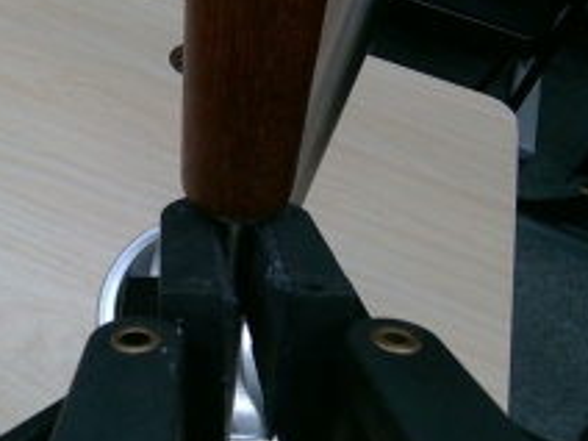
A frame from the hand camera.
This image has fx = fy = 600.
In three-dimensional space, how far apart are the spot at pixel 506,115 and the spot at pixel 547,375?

82.0 centimetres

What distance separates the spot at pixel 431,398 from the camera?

6.7 centimetres

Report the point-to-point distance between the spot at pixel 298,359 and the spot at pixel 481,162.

43.2 centimetres

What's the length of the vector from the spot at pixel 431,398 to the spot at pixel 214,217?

4.4 centimetres

